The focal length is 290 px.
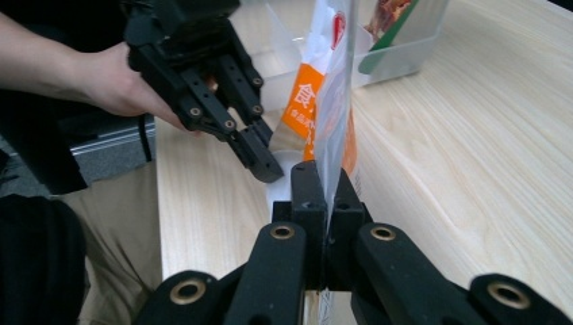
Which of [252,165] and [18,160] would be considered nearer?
[252,165]

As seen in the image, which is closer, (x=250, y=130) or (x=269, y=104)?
(x=250, y=130)

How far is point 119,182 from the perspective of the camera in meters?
0.389

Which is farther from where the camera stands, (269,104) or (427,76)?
(427,76)

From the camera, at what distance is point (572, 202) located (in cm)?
23.9

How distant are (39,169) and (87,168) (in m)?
0.749

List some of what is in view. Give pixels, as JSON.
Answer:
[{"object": "bag", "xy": [325, 102]}]

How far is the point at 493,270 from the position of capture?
0.210 metres

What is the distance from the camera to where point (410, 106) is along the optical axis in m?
0.323

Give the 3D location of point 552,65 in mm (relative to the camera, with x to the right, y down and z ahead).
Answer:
(320, -117, 352)

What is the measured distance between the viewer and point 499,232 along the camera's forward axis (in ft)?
0.745

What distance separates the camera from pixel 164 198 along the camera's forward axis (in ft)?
0.880

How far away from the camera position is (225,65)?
208mm

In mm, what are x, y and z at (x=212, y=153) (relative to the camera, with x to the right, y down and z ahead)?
(-75, -9, 299)

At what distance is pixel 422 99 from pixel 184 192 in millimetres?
272

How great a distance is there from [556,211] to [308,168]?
0.816 feet

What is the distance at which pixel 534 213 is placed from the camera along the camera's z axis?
23.5 cm

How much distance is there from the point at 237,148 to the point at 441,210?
6.86 inches
